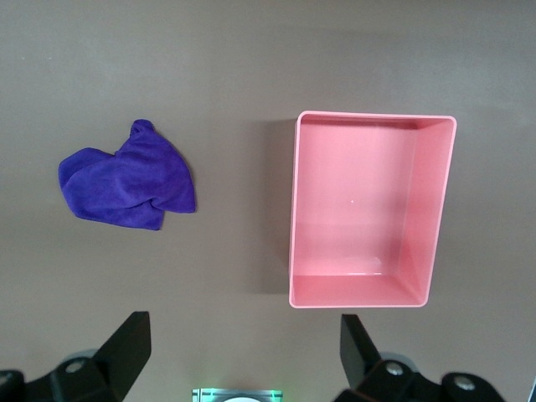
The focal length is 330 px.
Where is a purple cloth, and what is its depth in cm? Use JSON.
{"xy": [127, 188], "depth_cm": 53.7}
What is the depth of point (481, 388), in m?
0.09
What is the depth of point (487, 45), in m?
0.54
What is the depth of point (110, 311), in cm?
63.1
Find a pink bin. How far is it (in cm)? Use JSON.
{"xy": [371, 172], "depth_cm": 58.7}
